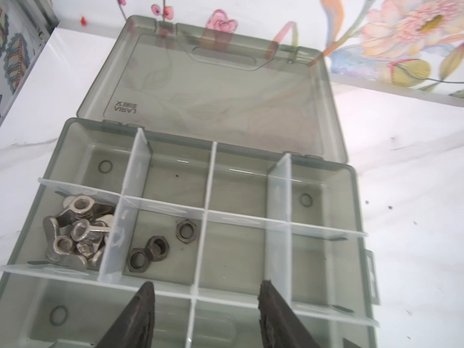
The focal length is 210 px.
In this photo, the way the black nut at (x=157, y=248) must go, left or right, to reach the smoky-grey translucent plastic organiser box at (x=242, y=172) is right.
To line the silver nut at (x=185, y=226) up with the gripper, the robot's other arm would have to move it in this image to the right.
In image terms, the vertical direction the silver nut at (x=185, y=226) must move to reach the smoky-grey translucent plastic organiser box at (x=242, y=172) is up.
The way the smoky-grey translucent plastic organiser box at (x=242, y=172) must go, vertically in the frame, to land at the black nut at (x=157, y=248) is down.
